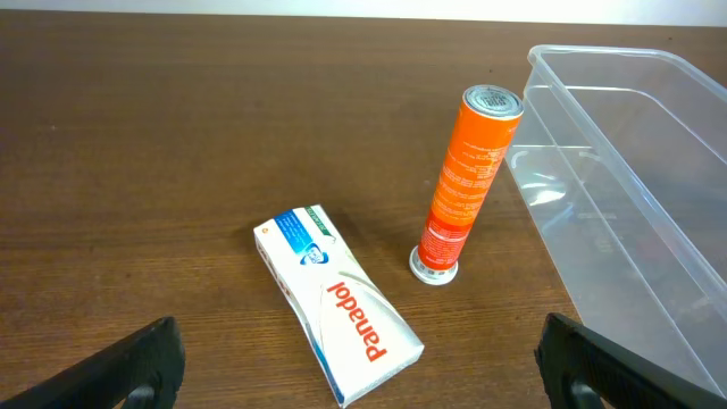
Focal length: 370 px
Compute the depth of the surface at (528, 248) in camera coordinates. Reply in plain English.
It's roughly 0.287 m from the lens.
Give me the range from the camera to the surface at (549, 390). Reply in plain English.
The depth is 0.092 m.
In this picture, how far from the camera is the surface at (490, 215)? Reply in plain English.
0.307 m.
